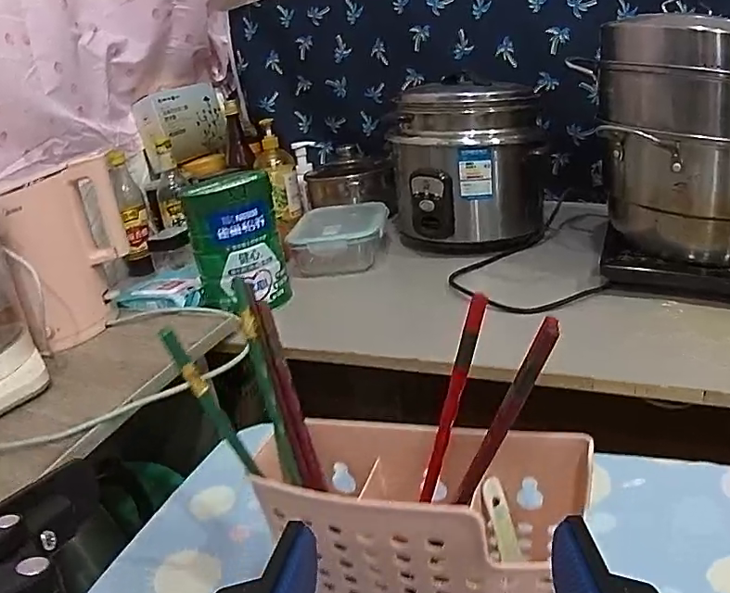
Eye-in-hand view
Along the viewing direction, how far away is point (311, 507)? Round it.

29 centimetres

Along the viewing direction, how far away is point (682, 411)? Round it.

61 centimetres

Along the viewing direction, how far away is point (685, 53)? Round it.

56 centimetres

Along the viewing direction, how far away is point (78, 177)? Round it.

72 centimetres

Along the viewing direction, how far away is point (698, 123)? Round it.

59 centimetres

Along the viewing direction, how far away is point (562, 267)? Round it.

82 centimetres

